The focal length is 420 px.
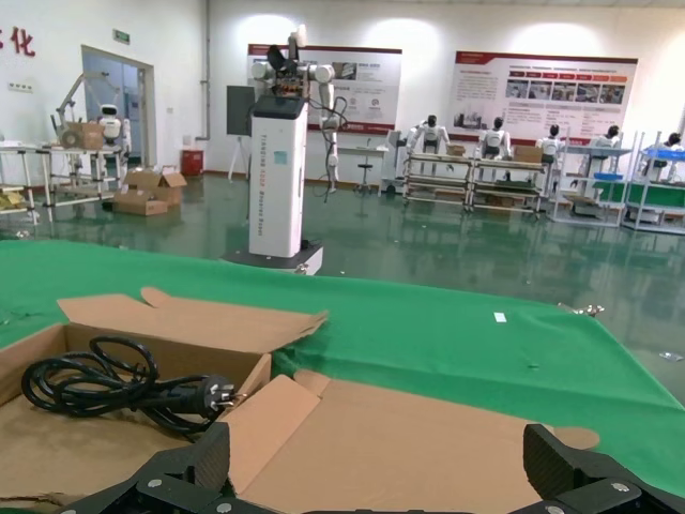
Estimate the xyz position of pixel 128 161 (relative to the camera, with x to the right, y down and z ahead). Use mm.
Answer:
(-3074, -1401, 5932)

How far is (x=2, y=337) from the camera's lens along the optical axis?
536 mm

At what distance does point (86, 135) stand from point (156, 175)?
2.628ft

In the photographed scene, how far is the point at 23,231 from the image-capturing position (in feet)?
12.240

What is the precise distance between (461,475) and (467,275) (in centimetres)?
316.2

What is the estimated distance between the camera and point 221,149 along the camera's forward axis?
692.3cm

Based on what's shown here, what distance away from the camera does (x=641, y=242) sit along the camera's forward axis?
4.724 m

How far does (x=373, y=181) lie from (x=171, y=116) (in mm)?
3261

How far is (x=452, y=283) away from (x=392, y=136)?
3581 millimetres

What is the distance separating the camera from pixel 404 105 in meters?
6.246

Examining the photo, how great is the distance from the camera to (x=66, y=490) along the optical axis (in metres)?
0.320

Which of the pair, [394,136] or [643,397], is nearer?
[643,397]

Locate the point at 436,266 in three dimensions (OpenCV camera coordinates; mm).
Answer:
(776, 56, 3570)

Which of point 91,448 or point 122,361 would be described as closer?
point 91,448

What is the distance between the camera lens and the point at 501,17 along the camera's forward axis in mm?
5733

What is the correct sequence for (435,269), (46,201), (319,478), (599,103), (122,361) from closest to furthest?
(319,478) → (122,361) → (435,269) → (46,201) → (599,103)

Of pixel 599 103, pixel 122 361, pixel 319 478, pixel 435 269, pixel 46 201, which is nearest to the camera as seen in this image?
pixel 319 478

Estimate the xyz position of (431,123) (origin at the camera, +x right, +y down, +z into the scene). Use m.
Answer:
(1.252, -1.954, 6.023)

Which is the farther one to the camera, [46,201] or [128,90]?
[128,90]

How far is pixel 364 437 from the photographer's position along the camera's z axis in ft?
1.276

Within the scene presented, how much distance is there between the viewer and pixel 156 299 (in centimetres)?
66.5

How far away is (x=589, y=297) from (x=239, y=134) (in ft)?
17.244

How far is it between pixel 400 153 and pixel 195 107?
11.271 feet
